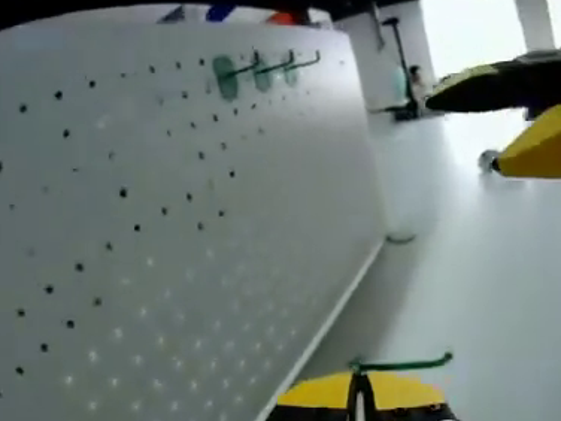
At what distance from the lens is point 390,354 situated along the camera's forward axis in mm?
310

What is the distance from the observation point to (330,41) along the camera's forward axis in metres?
0.42

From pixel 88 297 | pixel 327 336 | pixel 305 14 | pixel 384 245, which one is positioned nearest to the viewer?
pixel 88 297

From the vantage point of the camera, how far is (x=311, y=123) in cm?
37.7

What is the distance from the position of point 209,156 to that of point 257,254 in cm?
10.3

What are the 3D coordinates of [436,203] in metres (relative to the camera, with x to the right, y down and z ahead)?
(0.333, -0.017, 0.625)

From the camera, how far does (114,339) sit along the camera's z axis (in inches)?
7.23

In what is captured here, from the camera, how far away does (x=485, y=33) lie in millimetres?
3800

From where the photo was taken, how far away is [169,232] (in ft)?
0.75

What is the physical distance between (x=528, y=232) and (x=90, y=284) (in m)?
0.58

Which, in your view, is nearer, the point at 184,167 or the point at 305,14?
the point at 184,167

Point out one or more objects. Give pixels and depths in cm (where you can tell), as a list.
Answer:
- thin green wire hook [402, 363]
- white table [514, 306]: 29.1 cm
- white pegboard mounting plate [126, 276]: 19.8 cm

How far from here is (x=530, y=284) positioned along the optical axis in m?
0.31

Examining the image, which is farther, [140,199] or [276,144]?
[276,144]

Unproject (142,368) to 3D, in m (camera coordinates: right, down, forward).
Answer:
(-0.107, 0.110, 0.196)

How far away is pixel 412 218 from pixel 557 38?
5573mm

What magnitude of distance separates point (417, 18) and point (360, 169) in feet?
17.26

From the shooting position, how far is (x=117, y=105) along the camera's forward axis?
0.19m
